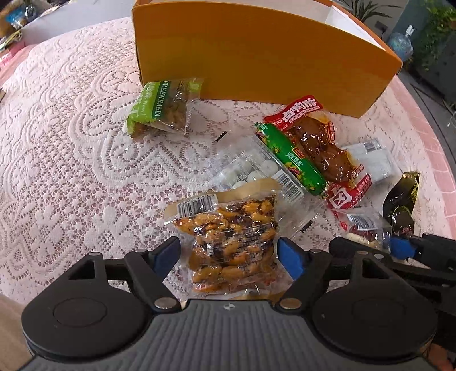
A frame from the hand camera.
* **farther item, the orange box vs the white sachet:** white sachet
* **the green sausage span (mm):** 85
